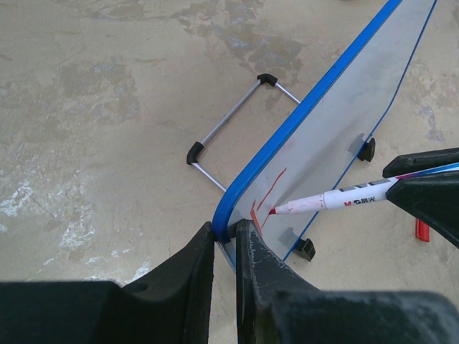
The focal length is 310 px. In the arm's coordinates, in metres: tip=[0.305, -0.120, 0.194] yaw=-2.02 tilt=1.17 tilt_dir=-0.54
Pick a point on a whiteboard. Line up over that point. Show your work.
Whiteboard: pixel (300, 164)
Spot straight below the gripper: (201, 251)
Error right in the image ~ 0.040 m
Error up in the image ~ 0.036 m
Image right, in the arm's axes = (cos(yaw), sin(yaw)) = (cos(-2.02), sin(-2.02)) = (-0.434, -0.901)
Image up, in the arm's axes = (-sin(yaw), cos(yaw)) = (0.901, -0.434)
Move = error right * image right + error up * image up = 0.040 * (-0.434, -0.901) + 0.036 * (0.901, -0.434) = (0.015, -0.052) m
New position = tip + move = (0.305, -0.120) + (0.015, -0.052) = (0.320, -0.172) m
Length of the move = sqrt(0.015**2 + (-0.052)**2) = 0.054 m
Lined up to begin with (within 0.02 m)? 0.054 >= 0.02, so no
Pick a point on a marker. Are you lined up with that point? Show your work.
Marker: pixel (368, 193)
Spot straight below the gripper: (201, 251)
Error right in the image ~ 0.062 m
Error up in the image ~ 0.013 m
Image right, in the arm's axes = (cos(yaw), sin(yaw)) = (cos(-2.02), sin(-2.02)) = (-0.434, -0.901)
Image up, in the arm's axes = (-sin(yaw), cos(yaw)) = (0.901, -0.434)
Move = error right * image right + error up * image up = 0.062 * (-0.434, -0.901) + 0.013 * (0.901, -0.434) = (-0.015, -0.062) m
New position = tip + move = (0.305, -0.120) + (-0.015, -0.062) = (0.290, -0.182) m
Length of the move = sqrt((-0.015)**2 + (-0.062)**2) = 0.064 m
Lined up (within 0.02 m)? 0.064 >= 0.02, so no
